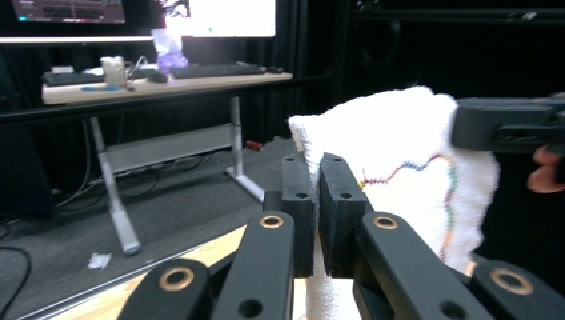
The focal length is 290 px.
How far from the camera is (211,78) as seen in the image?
1.332 meters

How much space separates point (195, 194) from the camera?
178.6 centimetres

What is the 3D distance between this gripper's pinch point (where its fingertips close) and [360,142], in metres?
0.052

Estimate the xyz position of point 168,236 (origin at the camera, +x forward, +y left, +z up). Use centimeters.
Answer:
(143.6, 57.0, -37.9)

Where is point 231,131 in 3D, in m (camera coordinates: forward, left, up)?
(1.826, 0.327, 0.184)

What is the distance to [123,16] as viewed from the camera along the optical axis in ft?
4.243

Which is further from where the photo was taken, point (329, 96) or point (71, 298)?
point (329, 96)

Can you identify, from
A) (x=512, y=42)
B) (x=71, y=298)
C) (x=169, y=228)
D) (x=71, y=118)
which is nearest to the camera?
(x=71, y=118)

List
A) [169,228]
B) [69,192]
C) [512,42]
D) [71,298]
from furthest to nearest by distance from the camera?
1. [69,192]
2. [169,228]
3. [71,298]
4. [512,42]

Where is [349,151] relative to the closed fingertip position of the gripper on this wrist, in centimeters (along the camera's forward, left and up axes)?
(3.3, -2.4, 1.2)

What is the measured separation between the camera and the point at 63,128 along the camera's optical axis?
1610 millimetres

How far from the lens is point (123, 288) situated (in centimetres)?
42.8

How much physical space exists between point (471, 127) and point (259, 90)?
1.119 metres

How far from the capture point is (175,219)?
1.559 meters

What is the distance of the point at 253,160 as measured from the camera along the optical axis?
7.352 ft

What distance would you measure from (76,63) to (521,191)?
1891 millimetres

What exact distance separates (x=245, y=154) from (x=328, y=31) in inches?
49.05

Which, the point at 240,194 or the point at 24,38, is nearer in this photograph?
the point at 24,38

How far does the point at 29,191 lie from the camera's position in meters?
1.265

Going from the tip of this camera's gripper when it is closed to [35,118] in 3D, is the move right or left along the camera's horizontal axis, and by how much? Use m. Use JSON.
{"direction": "left", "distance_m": 0.689}

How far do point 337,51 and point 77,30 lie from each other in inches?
45.14

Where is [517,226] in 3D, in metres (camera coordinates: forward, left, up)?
(1.063, -0.869, -0.243)

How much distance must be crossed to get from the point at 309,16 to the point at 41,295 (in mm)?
1583

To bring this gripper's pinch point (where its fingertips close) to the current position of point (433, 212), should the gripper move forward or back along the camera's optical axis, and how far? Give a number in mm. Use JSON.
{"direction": "forward", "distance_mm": 56}

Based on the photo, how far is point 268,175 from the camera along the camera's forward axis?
6.716 feet

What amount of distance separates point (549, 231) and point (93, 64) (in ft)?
6.545

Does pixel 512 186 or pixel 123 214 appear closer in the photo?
pixel 512 186
